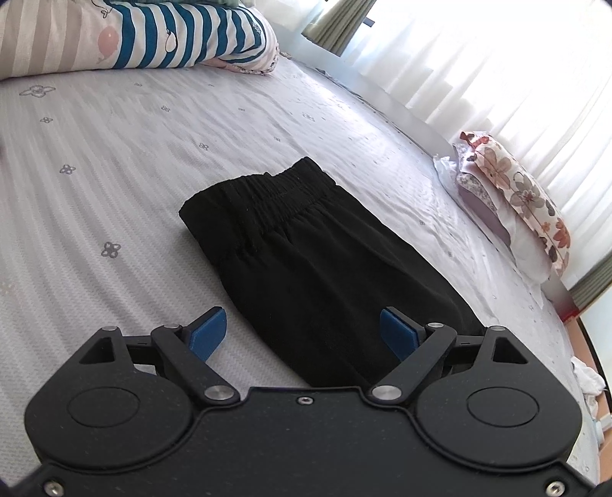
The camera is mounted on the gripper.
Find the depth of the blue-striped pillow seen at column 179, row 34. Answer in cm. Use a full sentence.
The blue-striped pillow seen at column 179, row 34 has a depth from the camera of 35.2 cm.
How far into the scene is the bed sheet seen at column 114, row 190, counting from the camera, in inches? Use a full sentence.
From the viewpoint of this photo, the bed sheet seen at column 114, row 190 is 7.0 in away.
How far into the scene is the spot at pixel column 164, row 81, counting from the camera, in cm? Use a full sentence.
Along the camera's viewing axis, the spot at pixel column 164, row 81 is 34.5 cm out.
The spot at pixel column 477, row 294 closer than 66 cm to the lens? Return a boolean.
True
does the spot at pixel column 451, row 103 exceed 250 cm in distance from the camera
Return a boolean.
False
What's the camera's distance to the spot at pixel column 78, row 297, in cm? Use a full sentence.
The range from the camera to the spot at pixel column 78, row 297 is 11.9 cm.
